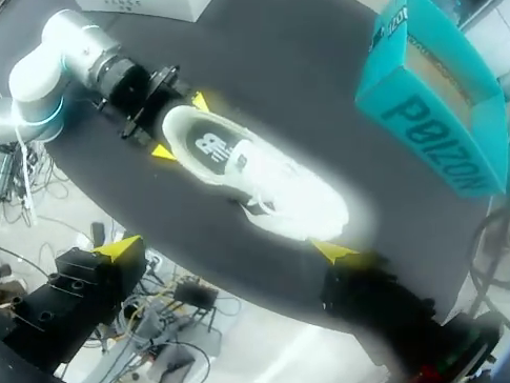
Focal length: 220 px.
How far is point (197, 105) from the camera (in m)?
0.324
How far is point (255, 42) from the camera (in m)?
0.374
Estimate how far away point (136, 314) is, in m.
0.834
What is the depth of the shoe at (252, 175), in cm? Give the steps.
True span ≈ 7.9 cm
Endpoints: (237, 199), (272, 146)
Apparent span = √((272 − 237)² + (199 − 146)²) = 64 px
Distance = focal length × true span / apparent span = 220 × 7.9 / 64 = 27.2 cm
